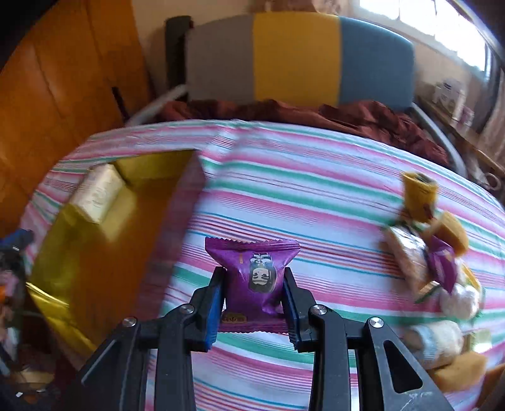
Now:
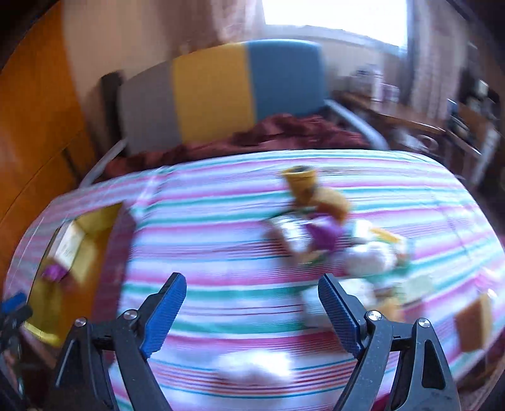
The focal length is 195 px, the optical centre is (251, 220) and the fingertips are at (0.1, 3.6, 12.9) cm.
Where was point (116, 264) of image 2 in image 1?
[175, 231]
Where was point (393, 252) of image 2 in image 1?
[477, 300]
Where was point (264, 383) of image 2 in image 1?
out of view
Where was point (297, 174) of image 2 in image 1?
[423, 184]
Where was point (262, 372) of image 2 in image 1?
out of view
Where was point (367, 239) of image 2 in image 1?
[463, 280]
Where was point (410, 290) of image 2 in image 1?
[479, 341]
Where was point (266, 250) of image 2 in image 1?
[379, 265]
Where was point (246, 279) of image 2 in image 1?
[356, 297]
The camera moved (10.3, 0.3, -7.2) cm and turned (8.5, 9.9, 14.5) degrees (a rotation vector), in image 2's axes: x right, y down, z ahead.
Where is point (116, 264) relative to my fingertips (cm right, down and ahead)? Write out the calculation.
Same point in image 1: (175, 231)
Lens distortion: too large to triangulate
Depth ≈ 23.2 cm
Right of the camera ≈ -20.0 cm
Down from the camera ≈ 6.5 cm
From the fingertips = (right, down, depth) − fingertips = (-20.0, 6.5, 23.2) − (0.1, 3.6, 12.9) = (-20.1, 2.9, 10.3) cm
Between the fingers? no
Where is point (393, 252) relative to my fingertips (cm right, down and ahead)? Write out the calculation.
Same point in image 1: (477, 300)
Lens distortion: too large to triangulate
Depth ≈ 21.8 cm
Right of the camera ≈ 20.1 cm
Down from the camera ≈ 4.5 cm
From the fingertips = (right, down, depth) − fingertips = (20.1, 4.5, 21.8) − (0.1, 3.6, 12.9) = (20.0, 0.9, 8.9) cm
Between the fingers? no
